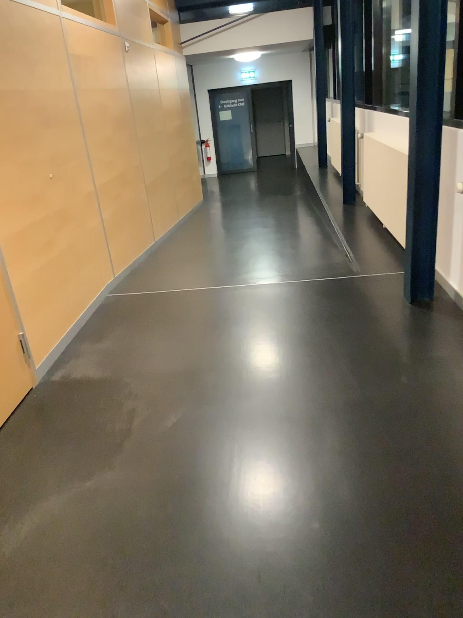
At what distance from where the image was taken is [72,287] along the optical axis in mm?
3516

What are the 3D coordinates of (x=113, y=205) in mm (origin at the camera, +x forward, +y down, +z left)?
(4527, -856, 1034)

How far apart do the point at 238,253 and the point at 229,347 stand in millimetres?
2001

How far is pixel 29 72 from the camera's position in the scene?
3092 millimetres

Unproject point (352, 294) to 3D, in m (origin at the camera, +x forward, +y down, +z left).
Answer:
(3.65, -0.05, -0.87)

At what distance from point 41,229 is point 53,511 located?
1736 millimetres

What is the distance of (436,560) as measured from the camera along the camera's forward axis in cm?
159

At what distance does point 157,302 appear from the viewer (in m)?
3.93

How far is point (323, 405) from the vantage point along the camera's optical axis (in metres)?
2.43

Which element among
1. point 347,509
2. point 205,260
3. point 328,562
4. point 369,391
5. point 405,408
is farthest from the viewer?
point 205,260

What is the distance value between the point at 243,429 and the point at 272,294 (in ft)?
5.34

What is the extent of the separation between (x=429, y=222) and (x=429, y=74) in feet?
2.82

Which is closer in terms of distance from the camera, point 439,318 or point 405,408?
point 405,408

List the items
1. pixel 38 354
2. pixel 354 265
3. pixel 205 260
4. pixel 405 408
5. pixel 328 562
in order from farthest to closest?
pixel 205 260 > pixel 354 265 > pixel 38 354 > pixel 405 408 > pixel 328 562

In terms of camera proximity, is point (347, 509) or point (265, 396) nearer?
point (347, 509)

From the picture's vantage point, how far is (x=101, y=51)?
15.0 ft

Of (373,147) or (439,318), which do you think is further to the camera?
(373,147)

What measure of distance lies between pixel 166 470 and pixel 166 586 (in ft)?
1.81

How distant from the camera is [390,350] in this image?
2834 millimetres

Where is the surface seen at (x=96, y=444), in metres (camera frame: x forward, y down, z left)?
(2.33, 0.65, 0.61)

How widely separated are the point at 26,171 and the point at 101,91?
6.11 feet

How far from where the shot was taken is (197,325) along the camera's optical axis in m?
3.42

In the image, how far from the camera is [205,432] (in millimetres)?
2340
